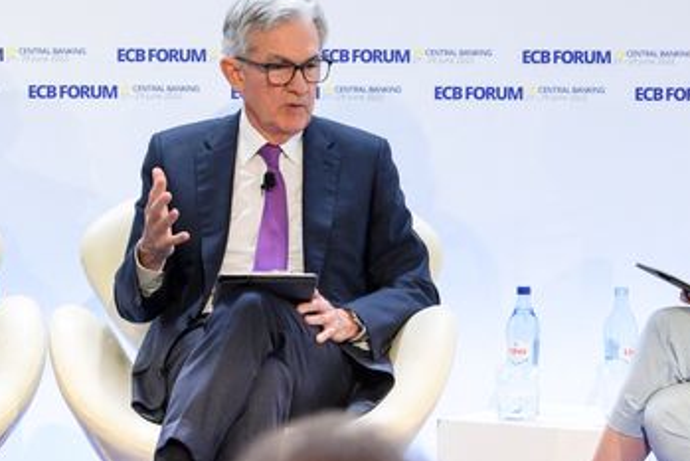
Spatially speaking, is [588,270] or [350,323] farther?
[588,270]

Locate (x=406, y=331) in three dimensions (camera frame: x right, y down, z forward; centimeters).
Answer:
(14, 22, 898)

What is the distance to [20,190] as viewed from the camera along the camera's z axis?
35.5ft

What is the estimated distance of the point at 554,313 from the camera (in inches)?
432

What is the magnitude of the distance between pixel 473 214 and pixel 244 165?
5.79ft

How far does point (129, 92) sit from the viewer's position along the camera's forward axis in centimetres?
1075

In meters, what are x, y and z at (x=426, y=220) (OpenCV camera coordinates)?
(0.22, -0.03, 10.90)

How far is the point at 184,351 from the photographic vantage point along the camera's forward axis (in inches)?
343

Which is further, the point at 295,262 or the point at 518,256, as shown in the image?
the point at 518,256

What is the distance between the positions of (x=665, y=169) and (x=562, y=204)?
294 mm

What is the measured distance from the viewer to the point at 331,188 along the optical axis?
917 centimetres

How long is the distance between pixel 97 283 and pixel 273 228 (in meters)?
0.67

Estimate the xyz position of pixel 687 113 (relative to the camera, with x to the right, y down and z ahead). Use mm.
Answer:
(920, -314, 10865)

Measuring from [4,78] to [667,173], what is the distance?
1.80m

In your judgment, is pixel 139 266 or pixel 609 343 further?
pixel 609 343

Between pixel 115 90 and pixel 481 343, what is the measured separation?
1.22m

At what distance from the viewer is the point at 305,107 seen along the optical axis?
904 cm

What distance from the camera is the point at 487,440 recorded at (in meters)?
9.45

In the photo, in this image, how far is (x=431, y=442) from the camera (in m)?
11.1

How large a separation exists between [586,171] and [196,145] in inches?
77.1

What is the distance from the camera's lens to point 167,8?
1072 centimetres
